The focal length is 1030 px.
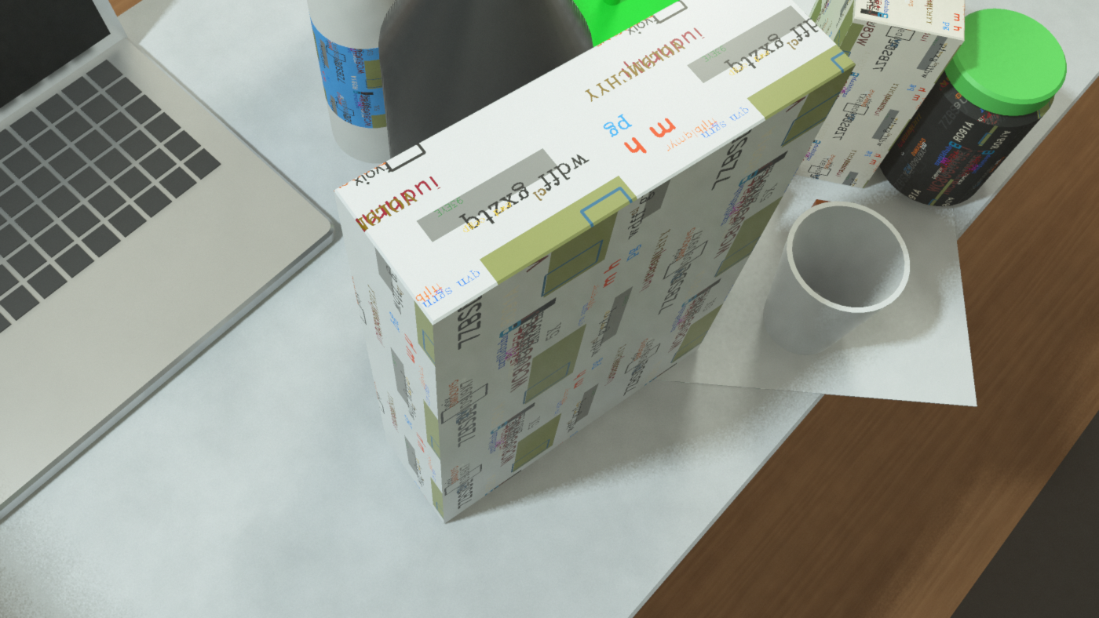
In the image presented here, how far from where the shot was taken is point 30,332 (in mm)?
588

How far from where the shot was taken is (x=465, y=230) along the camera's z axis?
0.336 meters

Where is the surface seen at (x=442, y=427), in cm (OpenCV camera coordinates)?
(-4.3, 4.8, 41.8)

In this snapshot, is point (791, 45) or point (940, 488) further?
point (940, 488)

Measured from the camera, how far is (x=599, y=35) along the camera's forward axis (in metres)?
0.700

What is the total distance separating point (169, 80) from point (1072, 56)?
63.0 centimetres

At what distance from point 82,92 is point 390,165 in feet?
1.328

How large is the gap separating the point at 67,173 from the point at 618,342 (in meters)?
0.369

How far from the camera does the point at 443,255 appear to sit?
1.088 ft

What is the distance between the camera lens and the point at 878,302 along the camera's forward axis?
0.580 meters

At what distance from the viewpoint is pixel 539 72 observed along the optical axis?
396 millimetres

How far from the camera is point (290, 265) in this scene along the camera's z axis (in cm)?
61.9

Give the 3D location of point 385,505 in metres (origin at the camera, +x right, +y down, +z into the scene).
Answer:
(-0.091, 0.109, 0.575)

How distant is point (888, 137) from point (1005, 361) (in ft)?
3.066

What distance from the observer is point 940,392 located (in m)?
0.630

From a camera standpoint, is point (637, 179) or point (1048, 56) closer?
point (637, 179)

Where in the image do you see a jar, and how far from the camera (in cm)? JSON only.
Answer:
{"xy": [977, 108], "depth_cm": 59.5}

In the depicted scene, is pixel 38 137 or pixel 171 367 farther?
pixel 38 137
